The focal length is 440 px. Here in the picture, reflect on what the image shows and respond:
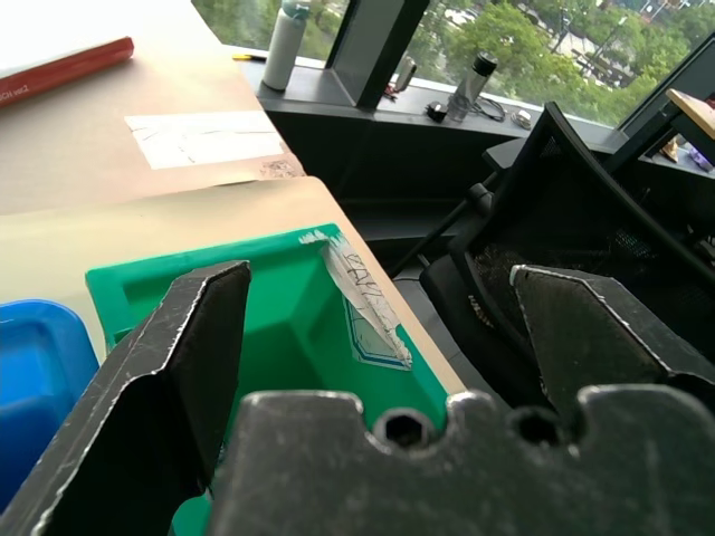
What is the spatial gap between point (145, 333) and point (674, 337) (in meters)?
0.078

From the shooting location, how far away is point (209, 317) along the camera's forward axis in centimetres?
7.3

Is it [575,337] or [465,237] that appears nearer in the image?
[575,337]

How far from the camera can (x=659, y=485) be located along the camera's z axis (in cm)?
4.4

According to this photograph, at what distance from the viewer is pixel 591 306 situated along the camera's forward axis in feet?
0.242

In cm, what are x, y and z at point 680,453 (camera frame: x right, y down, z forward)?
(3.5, 2.0, 4.6)

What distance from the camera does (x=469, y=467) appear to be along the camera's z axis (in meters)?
0.045

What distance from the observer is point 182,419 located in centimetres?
6.2

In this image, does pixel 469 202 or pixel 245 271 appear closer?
pixel 245 271

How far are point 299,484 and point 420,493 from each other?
12mm

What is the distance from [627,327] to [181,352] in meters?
0.066

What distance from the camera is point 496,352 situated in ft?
2.806

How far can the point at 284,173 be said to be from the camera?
39.9 centimetres

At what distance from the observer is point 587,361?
74 millimetres

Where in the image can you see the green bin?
(296,323)

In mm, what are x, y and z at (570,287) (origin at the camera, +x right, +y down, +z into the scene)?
(40, 4, 81)

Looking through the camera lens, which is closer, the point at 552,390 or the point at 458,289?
the point at 552,390
